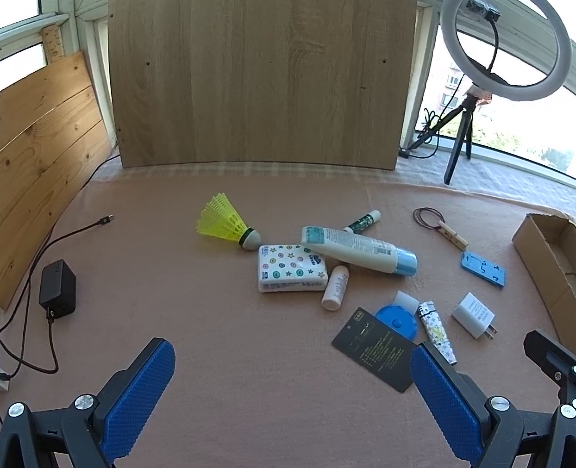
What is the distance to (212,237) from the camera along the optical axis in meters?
0.375

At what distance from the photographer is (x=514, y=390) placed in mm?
214

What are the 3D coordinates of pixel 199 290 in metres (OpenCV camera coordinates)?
(-0.103, 0.064, 0.316)

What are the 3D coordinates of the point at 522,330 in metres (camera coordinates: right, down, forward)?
(0.317, 0.123, 0.269)

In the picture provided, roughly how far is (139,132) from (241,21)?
280 mm

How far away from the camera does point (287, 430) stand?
0.209 metres

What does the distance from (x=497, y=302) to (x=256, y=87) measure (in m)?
0.500

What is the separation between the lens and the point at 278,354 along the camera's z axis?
0.865ft

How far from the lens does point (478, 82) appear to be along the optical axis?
39.1 centimetres

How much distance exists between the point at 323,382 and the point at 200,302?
16.0 cm

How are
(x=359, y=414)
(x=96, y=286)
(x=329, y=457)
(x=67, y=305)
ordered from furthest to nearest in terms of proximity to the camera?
(x=96, y=286) → (x=67, y=305) → (x=359, y=414) → (x=329, y=457)

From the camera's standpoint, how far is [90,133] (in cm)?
48.6

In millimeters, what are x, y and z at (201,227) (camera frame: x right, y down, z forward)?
(-109, -9, 347)

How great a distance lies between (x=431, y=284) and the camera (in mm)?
327

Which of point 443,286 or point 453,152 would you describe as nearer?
point 443,286

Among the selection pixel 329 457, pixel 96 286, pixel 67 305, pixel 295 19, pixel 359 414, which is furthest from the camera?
pixel 295 19

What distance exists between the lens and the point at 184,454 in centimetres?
18.5

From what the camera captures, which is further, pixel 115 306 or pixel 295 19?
pixel 295 19

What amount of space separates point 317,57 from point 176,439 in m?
0.547

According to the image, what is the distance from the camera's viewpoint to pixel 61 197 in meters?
0.412

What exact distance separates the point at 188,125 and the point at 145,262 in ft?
0.889

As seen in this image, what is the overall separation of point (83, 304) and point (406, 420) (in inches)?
15.57

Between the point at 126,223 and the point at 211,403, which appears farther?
the point at 126,223
